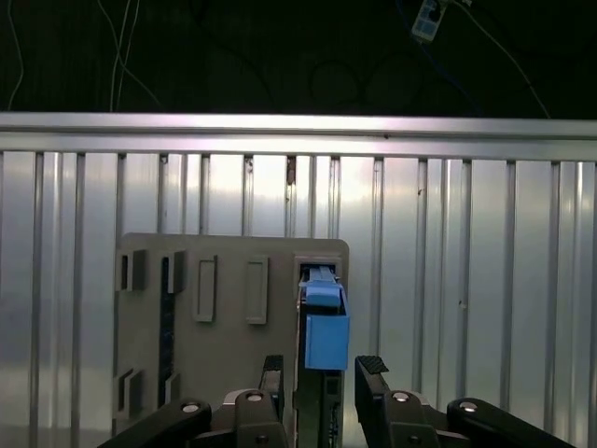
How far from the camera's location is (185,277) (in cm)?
33.0

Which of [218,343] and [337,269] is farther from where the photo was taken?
[218,343]

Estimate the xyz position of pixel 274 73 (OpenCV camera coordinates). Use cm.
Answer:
(-7.1, -50.0, 118.1)

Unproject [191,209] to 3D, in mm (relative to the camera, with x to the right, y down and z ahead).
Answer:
(-97, -18, 341)

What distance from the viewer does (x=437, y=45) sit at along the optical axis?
1159mm

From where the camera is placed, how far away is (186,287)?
13.11 inches

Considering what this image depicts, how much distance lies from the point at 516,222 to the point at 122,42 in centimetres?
131.6

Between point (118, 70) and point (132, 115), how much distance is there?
3.448ft

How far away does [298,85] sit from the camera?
117.8cm

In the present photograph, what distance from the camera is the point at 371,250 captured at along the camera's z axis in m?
0.337

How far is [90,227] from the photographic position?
0.345 metres

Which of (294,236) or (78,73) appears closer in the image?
(294,236)

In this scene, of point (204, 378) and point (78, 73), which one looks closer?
point (204, 378)

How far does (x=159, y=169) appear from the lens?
34.4 centimetres

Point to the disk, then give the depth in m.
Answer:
(325, 322), 0.179 m

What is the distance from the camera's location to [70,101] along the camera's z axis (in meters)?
1.214

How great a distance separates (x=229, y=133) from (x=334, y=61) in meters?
0.960

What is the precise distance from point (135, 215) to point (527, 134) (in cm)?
36.5
